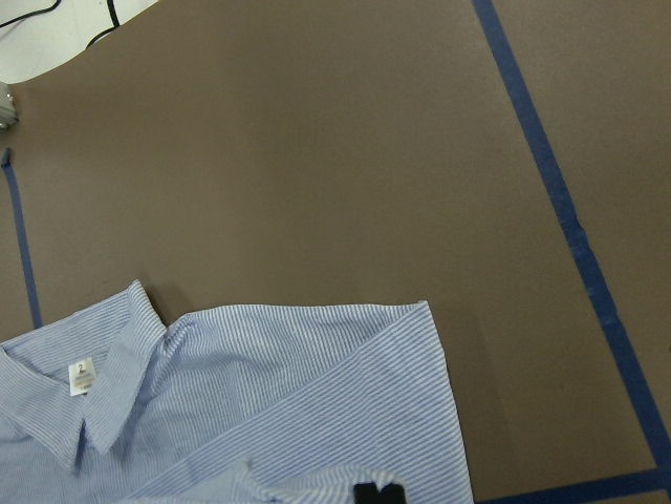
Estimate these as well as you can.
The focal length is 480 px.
The shirt at (266, 414) is at a depth of 12 in.
Taking depth into account, the shirt at (266, 414) and the spot at pixel (315, 363) are 2 in apart.
The spot at pixel (138, 149) is at a depth of 15 in.
Measured from the camera, the farther of the spot at pixel (515, 299) and the spot at pixel (102, 79) is the spot at pixel (102, 79).
In this image, the depth of the spot at pixel (412, 195) is roughly 12 in.
By my estimate, the spot at pixel (315, 363) is 12 in from the camera.
Checking the spot at pixel (185, 275) against the spot at pixel (452, 174), the one with less depth is the spot at pixel (452, 174).
The straight-line distance between the spot at pixel (185, 275) and the spot at pixel (138, 149) is 4 in.
